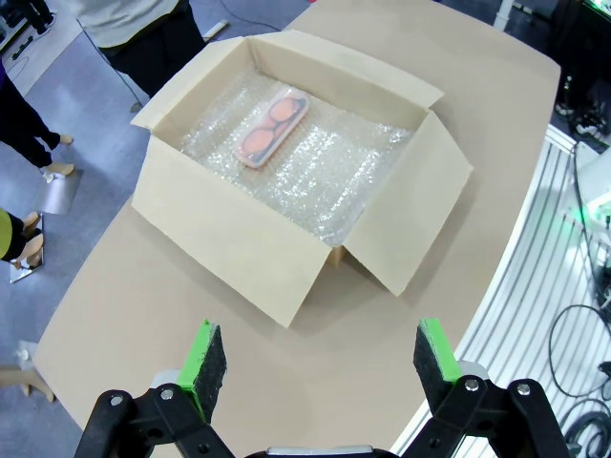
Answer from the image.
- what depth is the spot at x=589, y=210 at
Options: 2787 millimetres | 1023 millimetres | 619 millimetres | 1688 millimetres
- 619 millimetres
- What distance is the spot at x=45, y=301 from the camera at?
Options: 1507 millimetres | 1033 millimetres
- 1507 millimetres
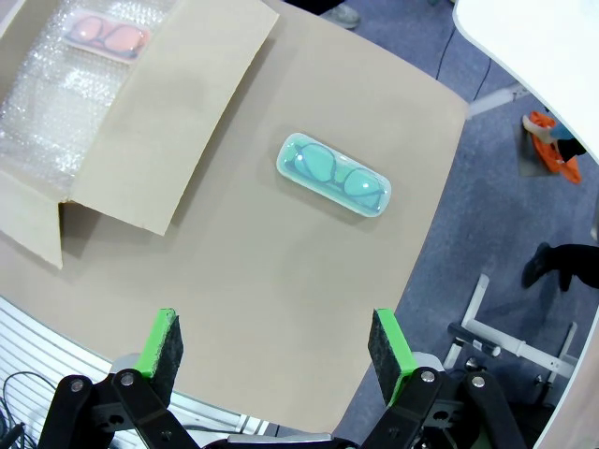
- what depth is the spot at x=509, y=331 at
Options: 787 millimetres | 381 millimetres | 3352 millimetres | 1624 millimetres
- 1624 millimetres
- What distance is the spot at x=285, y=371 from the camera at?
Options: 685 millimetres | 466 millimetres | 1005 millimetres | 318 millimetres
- 466 millimetres
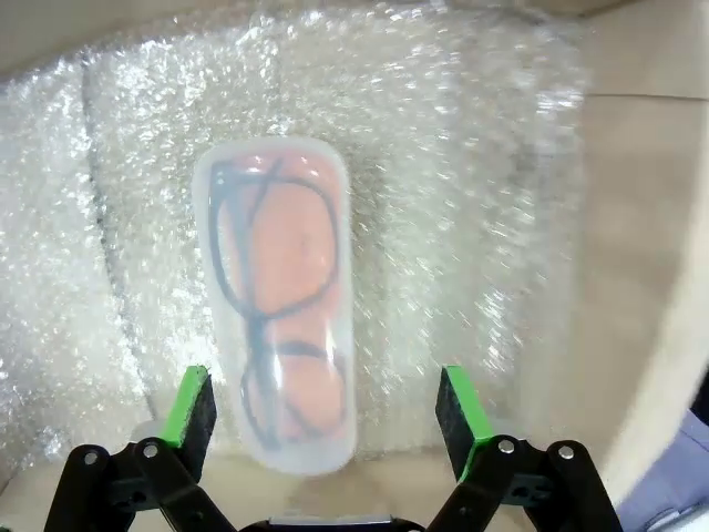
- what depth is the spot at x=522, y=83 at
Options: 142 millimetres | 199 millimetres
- 142 millimetres
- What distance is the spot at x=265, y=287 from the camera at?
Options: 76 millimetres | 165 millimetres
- 165 millimetres
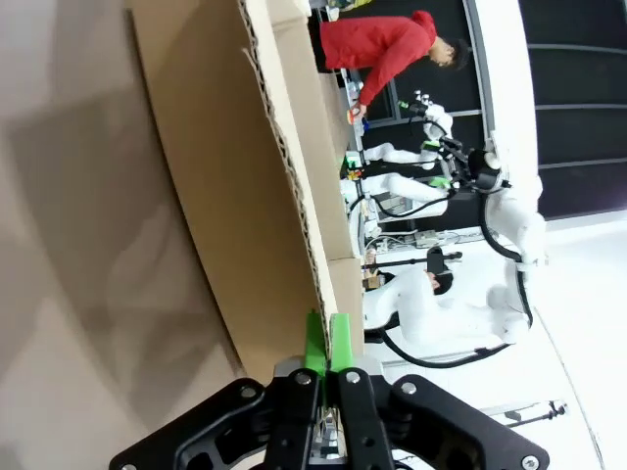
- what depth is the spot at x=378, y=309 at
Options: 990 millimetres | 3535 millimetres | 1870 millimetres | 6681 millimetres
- 990 millimetres
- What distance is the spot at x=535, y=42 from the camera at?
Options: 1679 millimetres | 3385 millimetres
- 3385 millimetres
